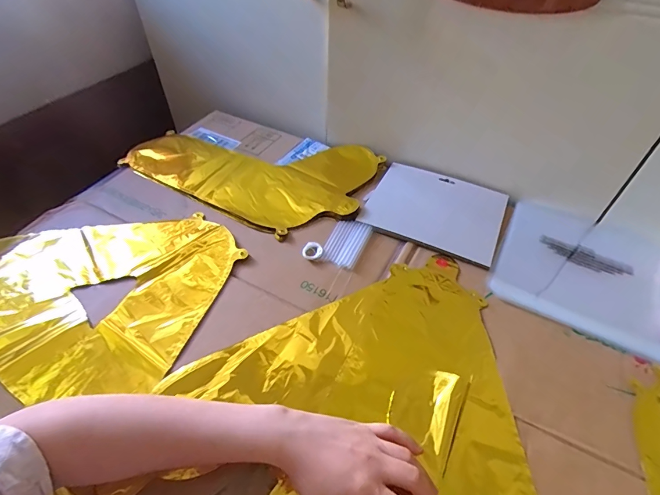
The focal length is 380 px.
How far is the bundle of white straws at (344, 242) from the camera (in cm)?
52.3
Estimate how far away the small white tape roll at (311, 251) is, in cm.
50.7
